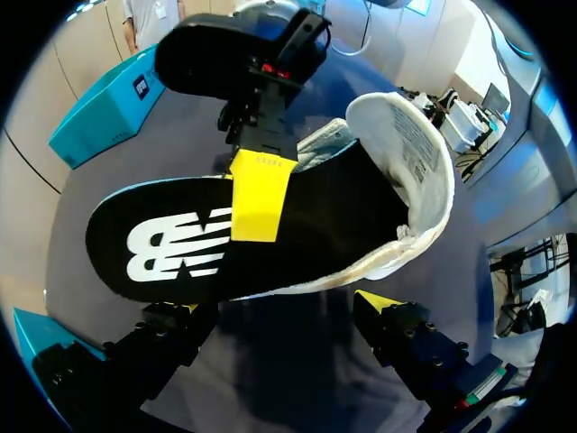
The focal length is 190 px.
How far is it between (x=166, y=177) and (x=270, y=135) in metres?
0.233

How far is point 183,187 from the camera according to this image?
6.7 centimetres

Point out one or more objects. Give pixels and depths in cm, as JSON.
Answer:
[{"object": "insole", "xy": [179, 249], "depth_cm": 6.7}]

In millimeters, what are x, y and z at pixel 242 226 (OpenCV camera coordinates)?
(-19, 3, 77)

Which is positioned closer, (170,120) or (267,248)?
(267,248)

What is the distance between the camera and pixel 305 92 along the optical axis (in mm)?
317

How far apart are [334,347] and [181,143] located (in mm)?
350

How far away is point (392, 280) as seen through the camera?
0.605ft

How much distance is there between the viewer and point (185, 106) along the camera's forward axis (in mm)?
303

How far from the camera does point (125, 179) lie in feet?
0.767

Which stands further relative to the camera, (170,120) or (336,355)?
(170,120)

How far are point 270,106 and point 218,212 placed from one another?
0.054 meters

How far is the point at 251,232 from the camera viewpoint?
0.262 ft

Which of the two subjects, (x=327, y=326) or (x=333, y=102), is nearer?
(x=327, y=326)

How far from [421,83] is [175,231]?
2973mm

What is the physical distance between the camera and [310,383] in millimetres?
141

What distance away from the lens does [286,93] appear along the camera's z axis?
0.088 meters

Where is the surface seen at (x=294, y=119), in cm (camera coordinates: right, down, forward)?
(1.2, -16.4, 28.0)
